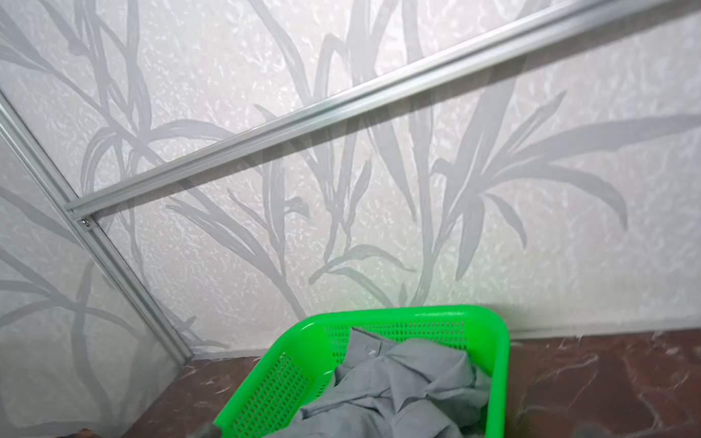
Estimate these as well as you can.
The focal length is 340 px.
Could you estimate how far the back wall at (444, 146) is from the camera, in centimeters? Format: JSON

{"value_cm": 46.3}

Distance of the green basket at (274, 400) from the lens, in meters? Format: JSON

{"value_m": 0.542}

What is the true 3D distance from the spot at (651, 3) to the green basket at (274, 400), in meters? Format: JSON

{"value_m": 0.645}

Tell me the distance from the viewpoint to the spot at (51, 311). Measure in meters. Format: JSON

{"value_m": 0.741}

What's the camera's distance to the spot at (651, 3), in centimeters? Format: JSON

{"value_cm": 29.6}

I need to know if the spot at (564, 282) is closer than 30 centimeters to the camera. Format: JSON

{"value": false}

